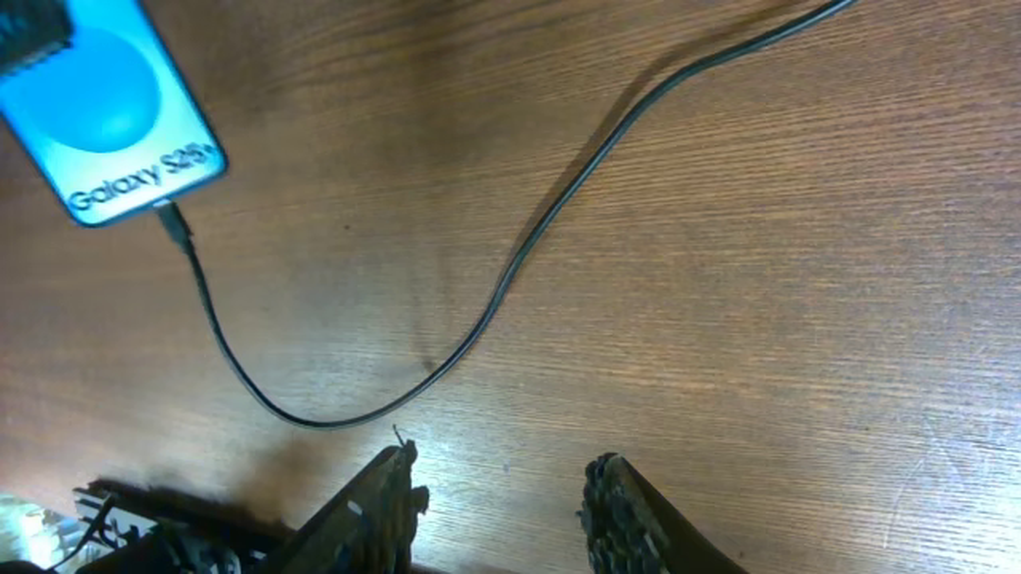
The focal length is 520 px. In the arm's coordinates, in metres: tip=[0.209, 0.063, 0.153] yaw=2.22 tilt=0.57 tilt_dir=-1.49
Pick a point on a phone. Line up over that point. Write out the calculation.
Phone: pixel (98, 104)
Spot straight below the gripper: (677, 320)
Offset right in the picture ~ -0.243 m
Offset up in the picture ~ 0.099 m
Picture right, in the arm's axes = (cos(yaw), sin(yaw)) = (cos(2.22), sin(2.22)) = (-0.605, 0.797)
Picture up, in the arm's axes = (-sin(yaw), cos(yaw)) = (-0.797, -0.605)
Move = offset right * picture right + offset up * picture up = -0.243 * (-0.605, 0.797) + 0.099 * (-0.797, -0.605) = (0.068, -0.254) m
New position = tip + move = (0.209, 0.063) + (0.068, -0.254) = (0.277, -0.191) m
Distance to move = sqrt(0.068**2 + (-0.254)**2) = 0.263 m
Lined up to begin with (within 0.02 m)? 0.263 >= 0.02, so no
